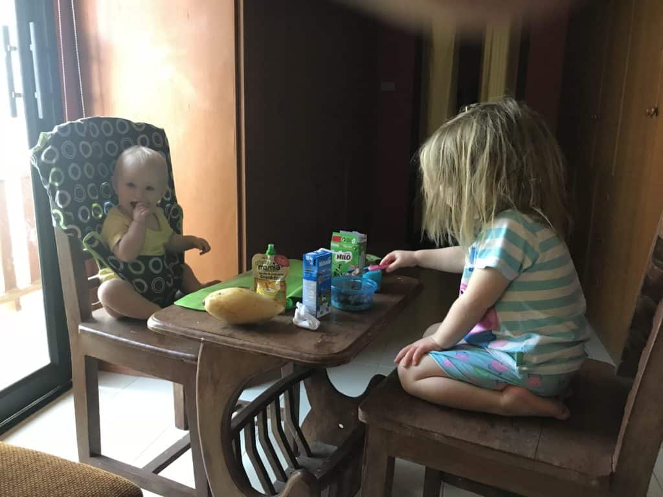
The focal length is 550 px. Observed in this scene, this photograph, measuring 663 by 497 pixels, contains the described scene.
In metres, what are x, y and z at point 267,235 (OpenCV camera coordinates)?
(-0.27, -0.06, 2.30)

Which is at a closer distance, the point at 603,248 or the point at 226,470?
the point at 226,470

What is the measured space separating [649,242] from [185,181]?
6.12ft

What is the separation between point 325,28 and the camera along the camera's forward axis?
9.56 ft

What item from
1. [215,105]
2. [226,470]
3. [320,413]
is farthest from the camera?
[215,105]

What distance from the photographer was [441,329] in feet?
3.62

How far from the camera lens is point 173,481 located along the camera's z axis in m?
1.54

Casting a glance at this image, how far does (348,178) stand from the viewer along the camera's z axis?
142 inches

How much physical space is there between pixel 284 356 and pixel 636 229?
1977 mm

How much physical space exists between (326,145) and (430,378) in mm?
2185

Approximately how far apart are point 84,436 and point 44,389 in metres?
0.62

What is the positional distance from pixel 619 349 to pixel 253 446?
1762mm

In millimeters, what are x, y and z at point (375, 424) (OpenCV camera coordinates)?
(83, 332, 1030)

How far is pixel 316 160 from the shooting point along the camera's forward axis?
2.90 metres

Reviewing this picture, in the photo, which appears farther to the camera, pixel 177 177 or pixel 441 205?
pixel 177 177

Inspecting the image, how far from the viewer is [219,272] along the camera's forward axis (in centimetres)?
218

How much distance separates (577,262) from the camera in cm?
342

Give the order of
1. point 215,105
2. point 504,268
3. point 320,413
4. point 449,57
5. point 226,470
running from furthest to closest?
1. point 449,57
2. point 215,105
3. point 320,413
4. point 226,470
5. point 504,268

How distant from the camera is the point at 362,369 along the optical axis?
7.79 ft

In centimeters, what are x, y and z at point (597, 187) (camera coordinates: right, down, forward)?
(146, -33, 301)

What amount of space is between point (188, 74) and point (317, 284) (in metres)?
1.28

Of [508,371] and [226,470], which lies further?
[226,470]

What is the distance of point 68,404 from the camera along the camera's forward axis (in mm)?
2061
